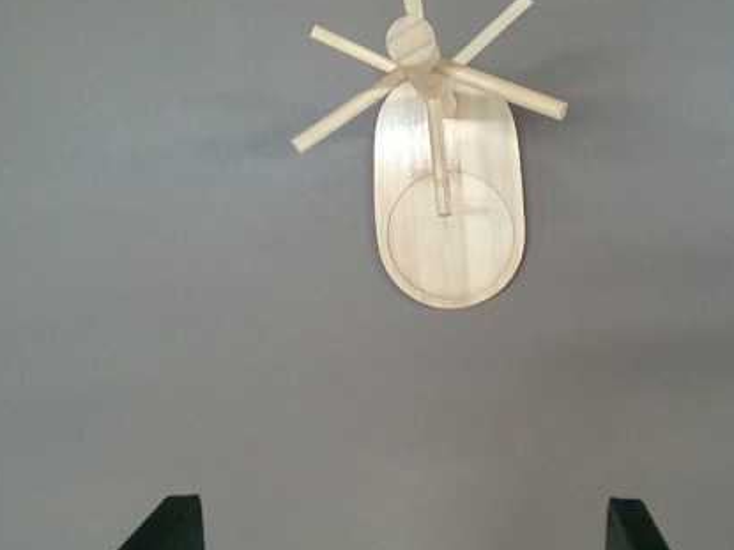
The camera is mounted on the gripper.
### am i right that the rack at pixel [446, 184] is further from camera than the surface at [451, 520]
no

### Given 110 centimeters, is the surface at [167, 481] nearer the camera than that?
yes

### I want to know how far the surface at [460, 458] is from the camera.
approximately 66.4 centimeters

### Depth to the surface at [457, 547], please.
approximately 67.6 centimeters

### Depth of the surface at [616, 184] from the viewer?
approximately 60.9 centimeters

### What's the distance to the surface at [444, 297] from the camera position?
approximately 64.0 centimeters

